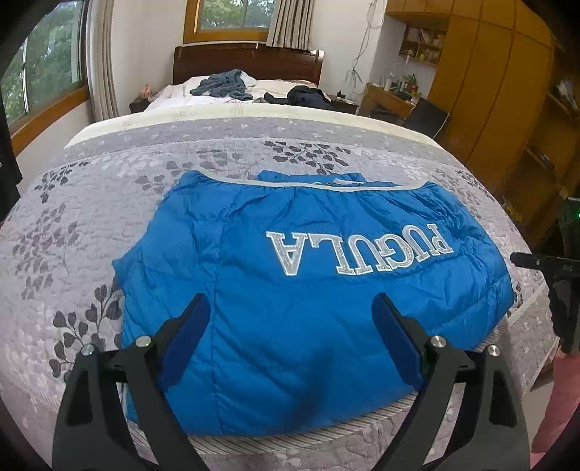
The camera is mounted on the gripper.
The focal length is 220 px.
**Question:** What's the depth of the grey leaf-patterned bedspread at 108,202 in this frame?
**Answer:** Roughly 0.263 m.

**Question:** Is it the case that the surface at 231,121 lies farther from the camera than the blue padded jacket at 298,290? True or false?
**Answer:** true

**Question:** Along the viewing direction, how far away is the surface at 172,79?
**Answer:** It's about 1.920 m away.

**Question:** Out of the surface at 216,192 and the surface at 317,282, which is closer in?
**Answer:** The surface at 317,282.

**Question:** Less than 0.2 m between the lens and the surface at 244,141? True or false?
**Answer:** false

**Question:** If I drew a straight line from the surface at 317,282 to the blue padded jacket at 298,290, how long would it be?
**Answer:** Estimated: 0.018 m.

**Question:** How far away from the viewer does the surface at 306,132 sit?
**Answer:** Looks like 0.502 m.

